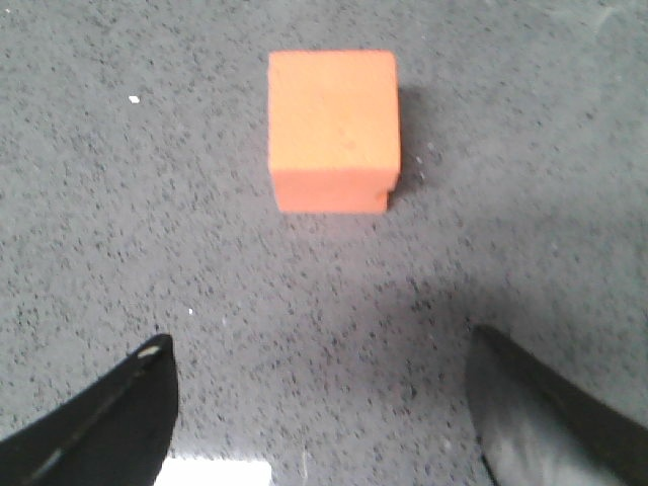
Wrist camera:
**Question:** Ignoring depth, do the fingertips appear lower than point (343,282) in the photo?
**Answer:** yes

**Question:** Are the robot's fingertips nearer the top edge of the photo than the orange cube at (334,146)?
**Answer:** no

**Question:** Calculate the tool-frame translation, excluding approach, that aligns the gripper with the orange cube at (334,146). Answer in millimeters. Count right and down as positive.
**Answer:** 4, -31

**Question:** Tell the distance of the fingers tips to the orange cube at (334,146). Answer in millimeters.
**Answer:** 119

